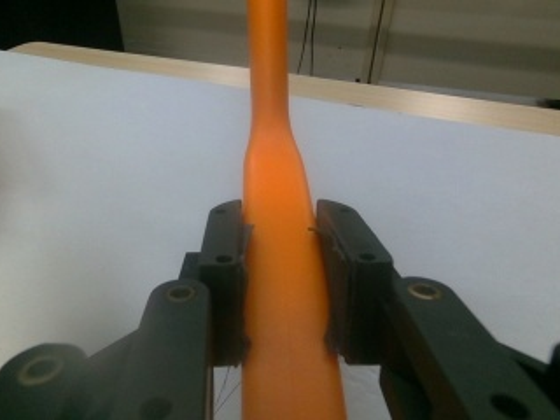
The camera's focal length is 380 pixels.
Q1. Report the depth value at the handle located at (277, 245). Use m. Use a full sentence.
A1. The handle located at (277, 245) sits 0.099 m from the camera.

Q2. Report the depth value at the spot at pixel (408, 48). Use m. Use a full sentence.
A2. The spot at pixel (408, 48) sits 1.334 m from the camera.

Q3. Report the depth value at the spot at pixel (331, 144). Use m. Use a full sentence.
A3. The spot at pixel (331, 144) sits 0.319 m from the camera.

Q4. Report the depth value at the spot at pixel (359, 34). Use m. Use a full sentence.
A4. The spot at pixel (359, 34) sits 1.337 m from the camera.

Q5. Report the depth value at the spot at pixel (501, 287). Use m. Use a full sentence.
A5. The spot at pixel (501, 287) sits 0.214 m from the camera.

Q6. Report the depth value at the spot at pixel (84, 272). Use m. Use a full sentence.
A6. The spot at pixel (84, 272) sits 0.210 m from the camera.

